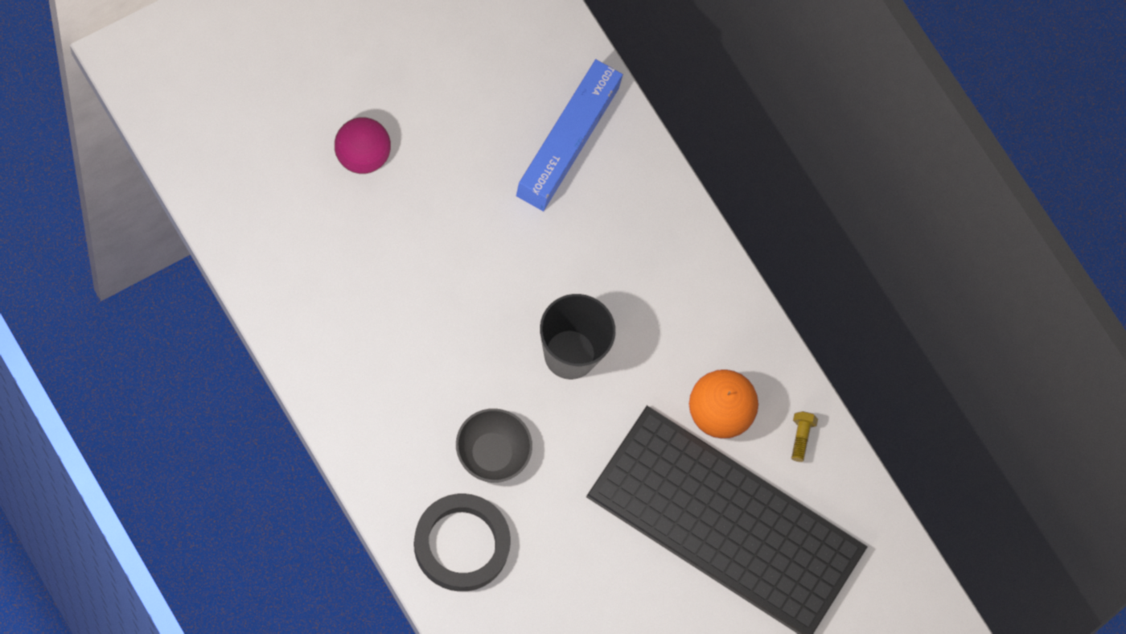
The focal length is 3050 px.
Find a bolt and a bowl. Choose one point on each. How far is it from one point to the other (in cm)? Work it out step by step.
Bolt: pixel (802, 434), depth ≈ 351.9 cm
Bowl: pixel (494, 445), depth ≈ 349.7 cm
Gap across the image ≈ 35.5 cm
Depth gap = 351.9 - 349.7 = 2.2 cm
Total distance = √(gap across the image² + depth gap²) = √(35.5² + 2.2²) = 35.6 cm
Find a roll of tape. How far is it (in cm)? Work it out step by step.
Position in the image: (470, 508)
Edge pixels: (446, 588), (477, 496)
Apparent size = √((477 - 446)² + (588 - 496)²) = 97 px
Real size ≈ 11.2 cm
Distance from the camera = focal length · real size / apparent size = 3050 · 11.2 / 97 = 352.2 cm
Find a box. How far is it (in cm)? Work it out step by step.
Position in the image: (569, 135)
Edge pixels: (527, 202), (610, 67)
Apparent size = √((610 - 527)² + (202 - 67)²) = 158 px
Real size ≈ 19.2 cm
Distance from the camera = focal length · real size / apparent size = 3050 · 19.2 / 158 = 370.6 cm
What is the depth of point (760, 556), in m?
3.471
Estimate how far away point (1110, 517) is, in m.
3.533
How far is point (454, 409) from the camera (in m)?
3.511
